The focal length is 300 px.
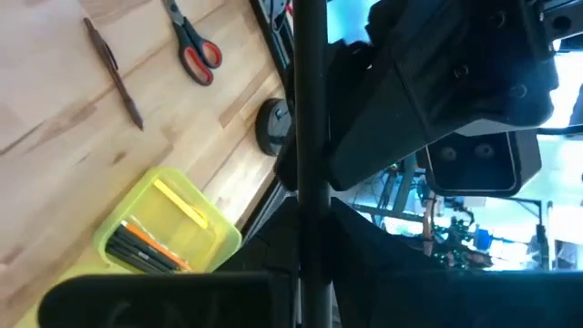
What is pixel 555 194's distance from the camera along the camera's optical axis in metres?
3.800

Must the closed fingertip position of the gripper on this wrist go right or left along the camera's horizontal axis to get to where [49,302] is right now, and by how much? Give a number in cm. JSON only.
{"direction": "left", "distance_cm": 3.8}

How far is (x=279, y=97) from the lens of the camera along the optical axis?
66.5 cm

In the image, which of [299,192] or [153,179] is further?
[153,179]

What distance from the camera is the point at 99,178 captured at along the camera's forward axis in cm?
36.3

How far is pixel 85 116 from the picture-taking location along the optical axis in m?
0.343

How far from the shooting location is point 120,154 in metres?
0.383

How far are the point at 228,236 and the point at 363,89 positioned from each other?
484mm

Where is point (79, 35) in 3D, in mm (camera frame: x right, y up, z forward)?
(-237, 142, 331)

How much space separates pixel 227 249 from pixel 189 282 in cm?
52.4

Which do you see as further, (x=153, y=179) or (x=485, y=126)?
(x=153, y=179)

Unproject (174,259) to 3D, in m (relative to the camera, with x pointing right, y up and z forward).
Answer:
(-0.178, -0.149, 0.457)

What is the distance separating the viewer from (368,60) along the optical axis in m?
0.147

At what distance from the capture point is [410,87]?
0.093 metres

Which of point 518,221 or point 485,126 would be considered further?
point 518,221

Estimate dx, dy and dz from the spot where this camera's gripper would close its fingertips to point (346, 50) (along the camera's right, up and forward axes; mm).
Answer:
(16, 70, 28)

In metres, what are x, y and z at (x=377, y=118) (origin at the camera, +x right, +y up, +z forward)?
(0.027, 0.013, 0.090)

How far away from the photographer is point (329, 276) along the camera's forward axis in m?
0.091

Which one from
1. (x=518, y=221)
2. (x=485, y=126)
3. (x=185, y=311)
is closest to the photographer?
(x=185, y=311)

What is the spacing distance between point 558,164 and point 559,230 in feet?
2.916

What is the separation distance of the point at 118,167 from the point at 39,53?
0.147m

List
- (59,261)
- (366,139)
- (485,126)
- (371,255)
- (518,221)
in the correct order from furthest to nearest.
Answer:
1. (518,221)
2. (59,261)
3. (485,126)
4. (366,139)
5. (371,255)

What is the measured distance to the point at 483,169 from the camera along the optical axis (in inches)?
6.27

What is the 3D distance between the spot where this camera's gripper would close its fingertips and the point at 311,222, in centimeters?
2.1

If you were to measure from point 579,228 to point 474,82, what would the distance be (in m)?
4.974

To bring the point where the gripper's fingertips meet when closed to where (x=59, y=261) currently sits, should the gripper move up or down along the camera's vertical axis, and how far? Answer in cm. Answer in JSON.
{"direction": "down", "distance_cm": 9.5}

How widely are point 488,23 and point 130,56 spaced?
1.324 ft
